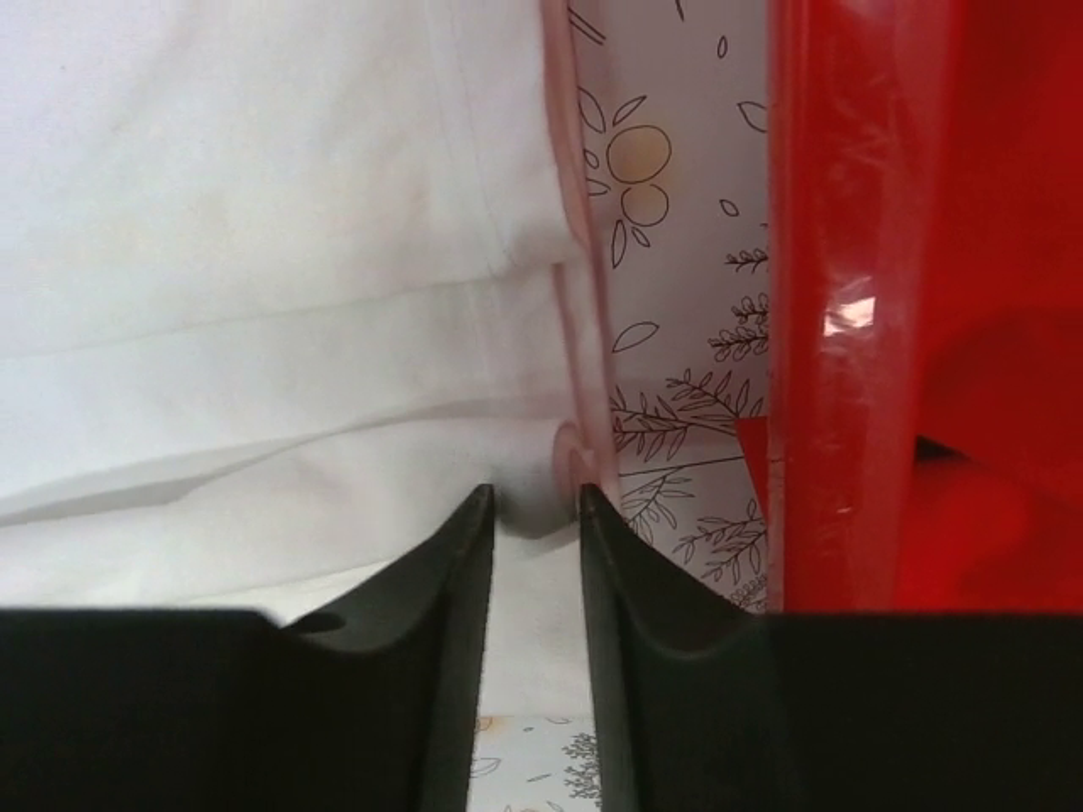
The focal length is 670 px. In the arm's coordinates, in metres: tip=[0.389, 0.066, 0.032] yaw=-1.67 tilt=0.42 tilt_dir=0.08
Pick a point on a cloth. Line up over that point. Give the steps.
Cloth: pixel (295, 249)
Where the gripper would land: (535, 498)
Error right in the picture ≈ -0.055 m
Error up in the picture ≈ 0.050 m
Picture right, in the arm's axes = (cos(yaw), sin(yaw)) = (cos(-1.67), sin(-1.67)) = (-0.099, -0.995)
Picture up, in the arm's axes = (-sin(yaw), cos(yaw)) = (0.995, -0.099)
Move = error right × picture right + error up × picture up = -0.055 × (-0.099, -0.995) + 0.050 × (0.995, -0.099) = (0.055, 0.050) m
Goal = tip + move = (0.389, 0.066) + (0.055, 0.050) = (0.444, 0.116) m
Length of the move = √(0.055² + 0.050²) = 0.074 m
Lined up already (within 0.02 m)? 0.074 ≥ 0.02, so no
